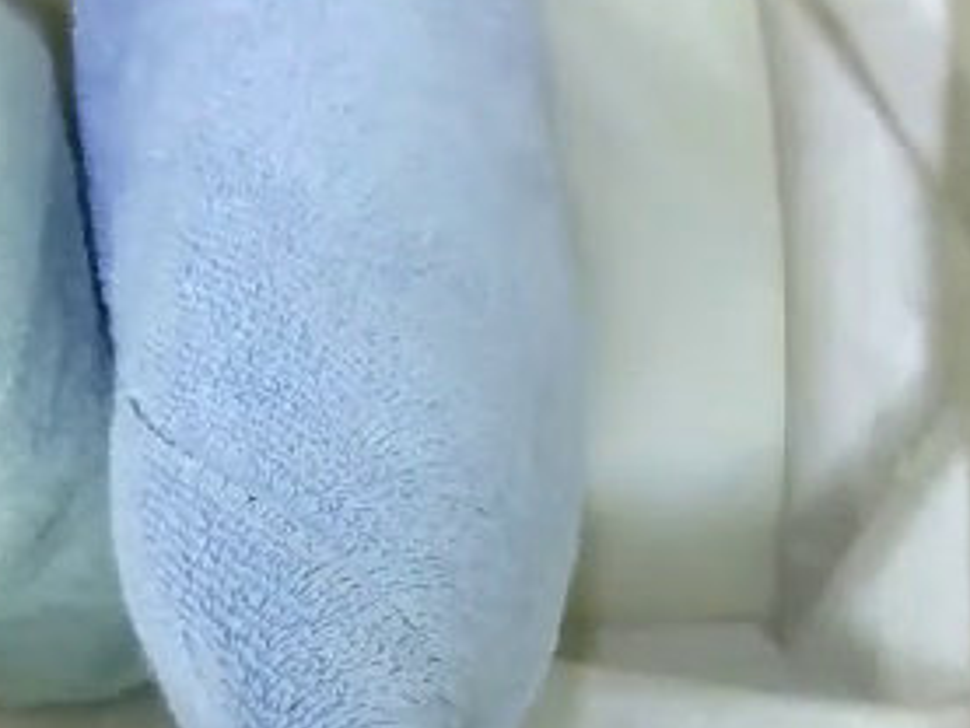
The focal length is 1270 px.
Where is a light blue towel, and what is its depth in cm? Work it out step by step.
Location: (327, 201)
Edge pixels: (115, 518), (579, 476)
Span in the image = sqrt((579 - 115)^2 + (518 - 476)^2) = 466 px
Physical span: about 6.2 cm
Distance = focal length * physical span / span in the image = 1270 * 6.2 / 466 = 16.9 cm
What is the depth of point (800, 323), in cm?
30.6
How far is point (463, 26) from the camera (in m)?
0.19
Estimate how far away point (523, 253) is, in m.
0.18
